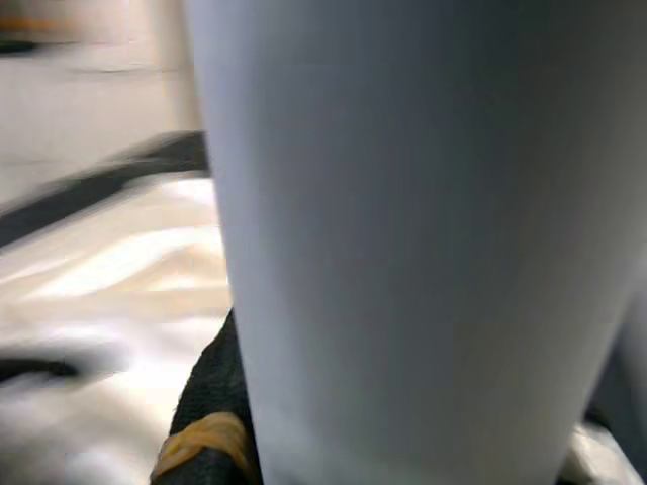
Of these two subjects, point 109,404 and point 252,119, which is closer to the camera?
point 252,119

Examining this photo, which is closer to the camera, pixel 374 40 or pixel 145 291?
pixel 374 40

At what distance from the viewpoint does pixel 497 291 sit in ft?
0.160

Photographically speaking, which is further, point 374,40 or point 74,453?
point 74,453

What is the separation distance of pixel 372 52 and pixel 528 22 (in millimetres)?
15

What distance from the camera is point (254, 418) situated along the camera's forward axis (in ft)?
0.219

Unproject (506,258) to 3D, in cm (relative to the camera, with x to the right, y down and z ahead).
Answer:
(2.1, 0.2, 4.7)

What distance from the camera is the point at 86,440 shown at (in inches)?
10.05

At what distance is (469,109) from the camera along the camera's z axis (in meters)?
0.041

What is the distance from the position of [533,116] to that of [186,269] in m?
0.419

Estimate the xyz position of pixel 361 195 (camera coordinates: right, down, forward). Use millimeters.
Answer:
(4, -5, 46)

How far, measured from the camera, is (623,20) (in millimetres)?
39

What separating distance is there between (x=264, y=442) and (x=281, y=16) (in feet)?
0.200

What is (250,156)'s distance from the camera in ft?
0.159

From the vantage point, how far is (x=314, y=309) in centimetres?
5.4

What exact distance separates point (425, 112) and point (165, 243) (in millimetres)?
482

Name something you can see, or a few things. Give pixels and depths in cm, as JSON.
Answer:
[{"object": "leg", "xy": [404, 231], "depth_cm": 4.7}]

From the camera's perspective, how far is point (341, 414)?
6.0 cm
